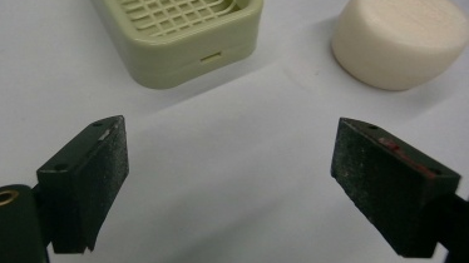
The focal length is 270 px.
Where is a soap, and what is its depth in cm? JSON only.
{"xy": [403, 31], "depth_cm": 14.3}
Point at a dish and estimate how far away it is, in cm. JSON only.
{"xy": [172, 19], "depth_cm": 16.6}
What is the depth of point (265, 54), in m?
0.177
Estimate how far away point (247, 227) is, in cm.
12.2
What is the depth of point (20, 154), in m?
0.135
